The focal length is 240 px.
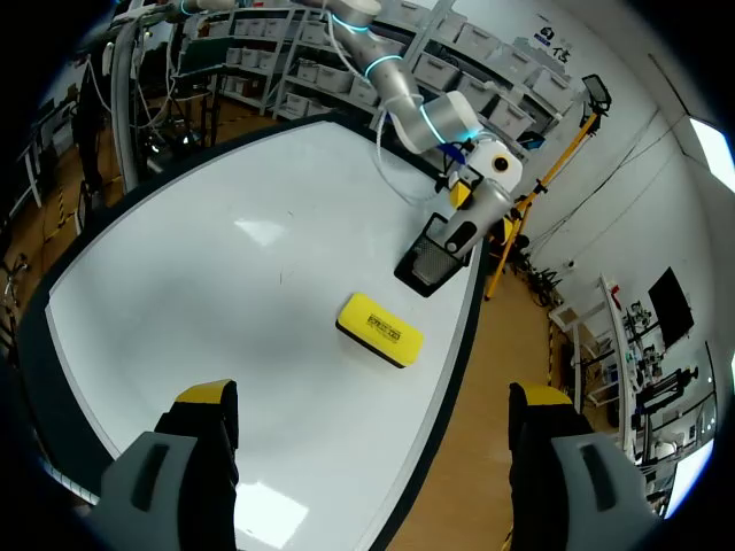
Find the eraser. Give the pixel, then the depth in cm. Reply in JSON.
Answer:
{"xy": [379, 328], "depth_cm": 29.4}

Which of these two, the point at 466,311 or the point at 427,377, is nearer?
the point at 427,377

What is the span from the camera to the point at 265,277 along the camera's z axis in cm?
30.0

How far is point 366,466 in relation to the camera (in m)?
0.21

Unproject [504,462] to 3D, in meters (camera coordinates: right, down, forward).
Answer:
(0.810, 1.117, 1.016)

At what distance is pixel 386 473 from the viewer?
21.6cm

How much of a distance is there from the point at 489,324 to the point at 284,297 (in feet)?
5.34

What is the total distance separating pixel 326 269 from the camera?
344mm

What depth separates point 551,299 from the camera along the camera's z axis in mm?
2194

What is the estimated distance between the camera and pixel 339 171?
1.639 feet

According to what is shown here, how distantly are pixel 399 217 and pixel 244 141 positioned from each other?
0.41 metres

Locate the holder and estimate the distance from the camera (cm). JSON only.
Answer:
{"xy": [425, 268], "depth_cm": 35.6}

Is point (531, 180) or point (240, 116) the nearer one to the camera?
point (531, 180)

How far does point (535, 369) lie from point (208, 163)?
2219 mm

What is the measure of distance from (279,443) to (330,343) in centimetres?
13.6

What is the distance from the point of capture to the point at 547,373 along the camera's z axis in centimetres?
155.7

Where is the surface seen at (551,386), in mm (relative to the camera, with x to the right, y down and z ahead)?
(1512, 892, 1498)

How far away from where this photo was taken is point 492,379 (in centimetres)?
132.9

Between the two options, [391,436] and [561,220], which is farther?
[561,220]
